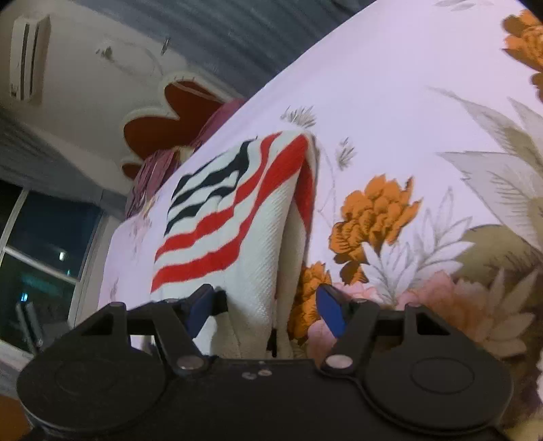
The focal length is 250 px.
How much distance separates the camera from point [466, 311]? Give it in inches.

3.3 in

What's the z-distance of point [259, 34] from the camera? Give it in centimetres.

103.8 cm

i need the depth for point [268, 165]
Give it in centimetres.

18.8 cm

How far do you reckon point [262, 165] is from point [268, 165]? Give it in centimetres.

1.4 cm

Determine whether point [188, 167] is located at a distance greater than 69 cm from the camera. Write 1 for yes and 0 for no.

0

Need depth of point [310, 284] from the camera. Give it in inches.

6.5 in

